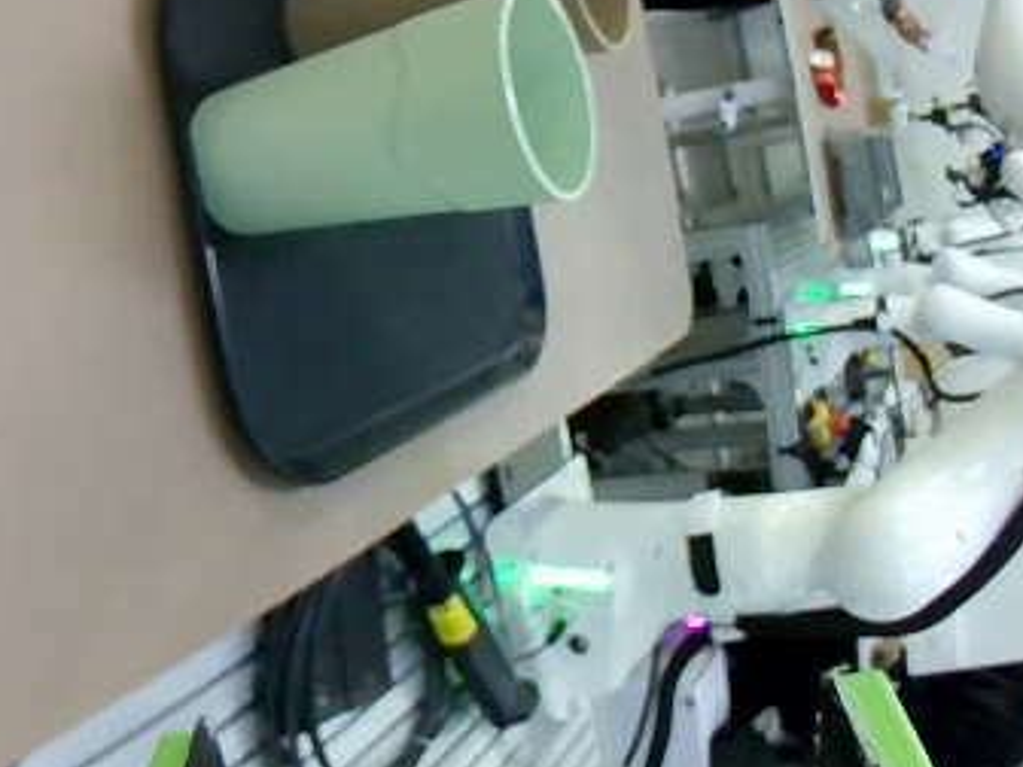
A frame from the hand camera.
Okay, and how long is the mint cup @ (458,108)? 0.169 m
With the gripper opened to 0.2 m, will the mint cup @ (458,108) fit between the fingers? yes
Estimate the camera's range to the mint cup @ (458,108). 0.392 m
